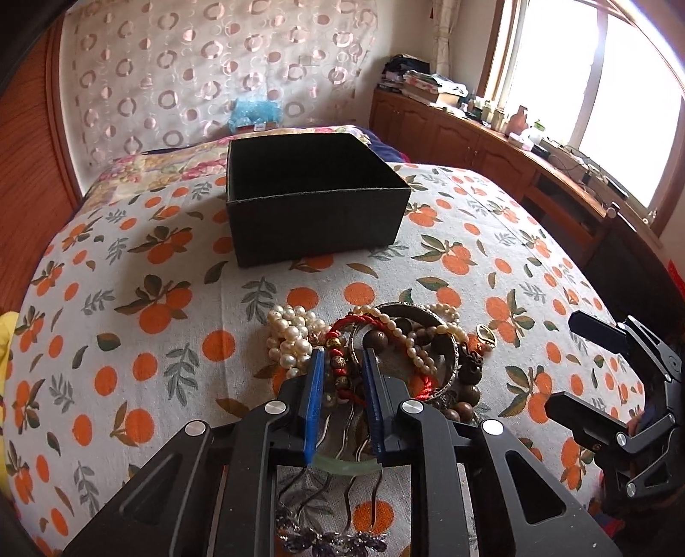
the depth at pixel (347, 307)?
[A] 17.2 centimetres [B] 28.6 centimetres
[A] 17.2 centimetres

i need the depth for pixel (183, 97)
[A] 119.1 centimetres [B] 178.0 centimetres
[A] 119.1 centimetres

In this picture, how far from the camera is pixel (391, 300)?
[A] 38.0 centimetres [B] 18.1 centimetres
[B] 18.1 centimetres

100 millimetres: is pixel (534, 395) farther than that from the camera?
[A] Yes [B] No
[A] Yes

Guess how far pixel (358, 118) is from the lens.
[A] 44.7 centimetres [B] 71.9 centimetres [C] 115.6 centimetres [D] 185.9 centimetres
[D] 185.9 centimetres

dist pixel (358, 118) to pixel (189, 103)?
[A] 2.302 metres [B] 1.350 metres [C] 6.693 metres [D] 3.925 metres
[B] 1.350 metres

